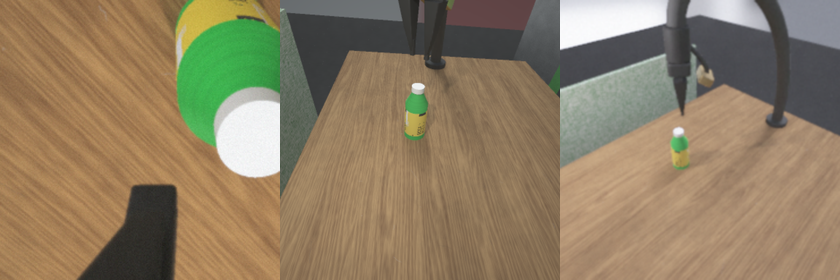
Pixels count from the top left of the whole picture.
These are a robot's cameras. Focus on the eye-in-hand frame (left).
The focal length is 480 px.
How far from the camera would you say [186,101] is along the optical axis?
201 millimetres

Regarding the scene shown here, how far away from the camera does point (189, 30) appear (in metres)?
0.23

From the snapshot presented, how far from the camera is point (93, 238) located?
37.6 centimetres

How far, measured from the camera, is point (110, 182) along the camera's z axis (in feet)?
1.16

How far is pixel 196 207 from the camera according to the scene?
358mm

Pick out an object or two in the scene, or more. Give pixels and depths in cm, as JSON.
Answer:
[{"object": "bottle", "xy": [239, 80], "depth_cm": 17.7}]

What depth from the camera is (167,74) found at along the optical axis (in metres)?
0.31
